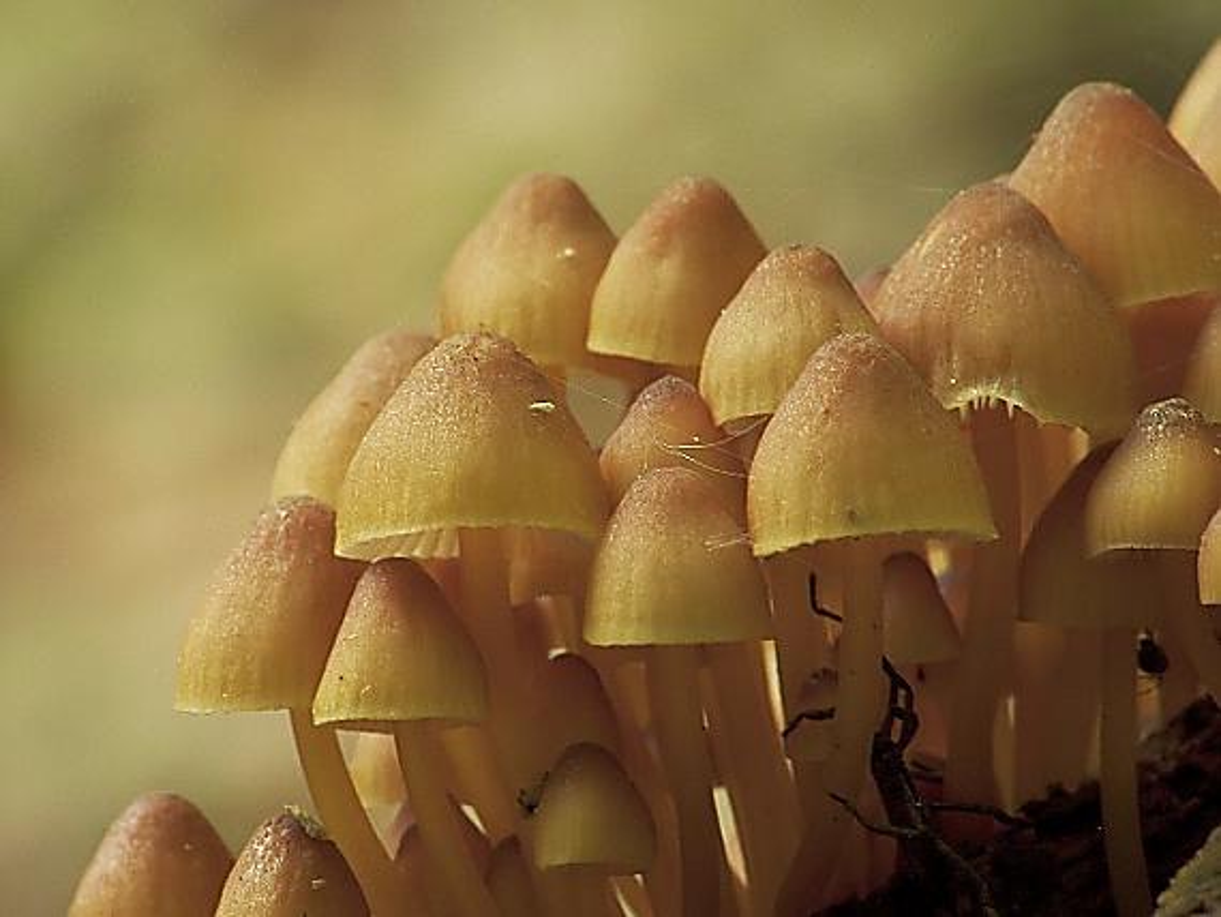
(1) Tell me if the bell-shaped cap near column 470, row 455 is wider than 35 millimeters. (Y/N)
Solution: N.
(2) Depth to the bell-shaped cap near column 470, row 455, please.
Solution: 18.9 centimeters.
